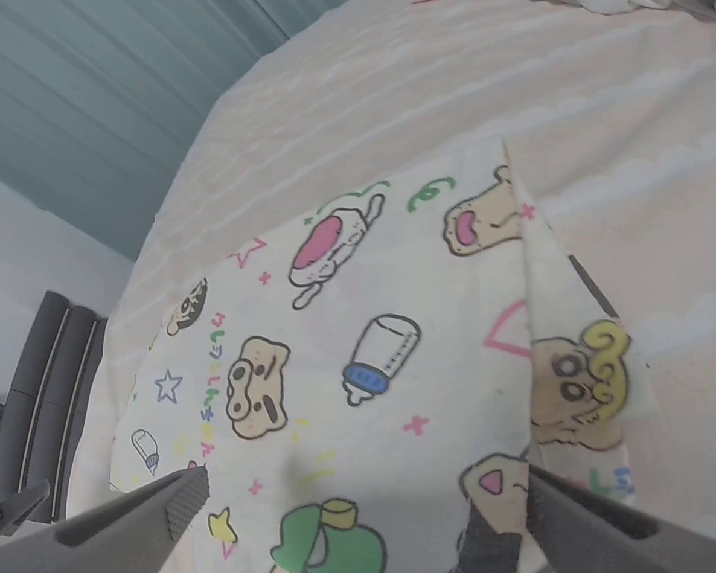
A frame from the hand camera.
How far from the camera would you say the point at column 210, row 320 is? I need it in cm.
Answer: The depth is 16.4 cm.
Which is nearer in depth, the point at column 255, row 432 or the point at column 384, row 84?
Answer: Going with the point at column 255, row 432.
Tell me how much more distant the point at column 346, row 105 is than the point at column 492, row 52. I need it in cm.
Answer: Estimated 9.2 cm.
